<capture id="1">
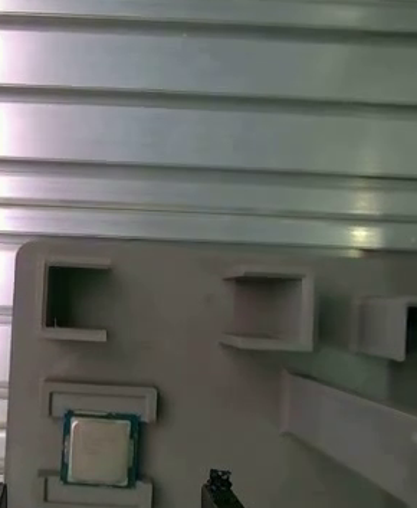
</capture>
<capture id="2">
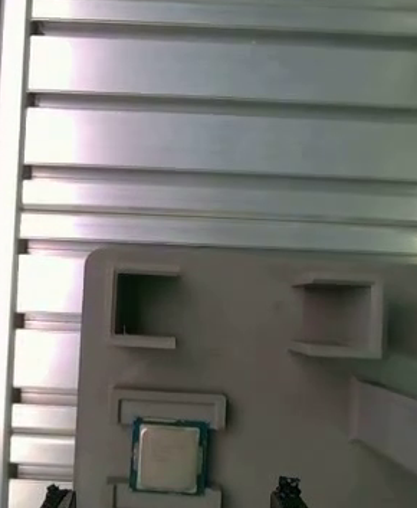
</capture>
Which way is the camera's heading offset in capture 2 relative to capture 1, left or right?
left

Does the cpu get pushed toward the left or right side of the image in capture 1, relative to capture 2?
left

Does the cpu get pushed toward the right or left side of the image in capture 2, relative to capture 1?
right

